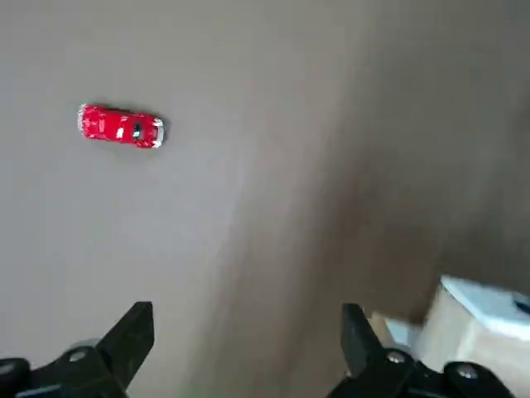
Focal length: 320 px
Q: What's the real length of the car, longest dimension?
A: Approx. 11.9 centimeters.
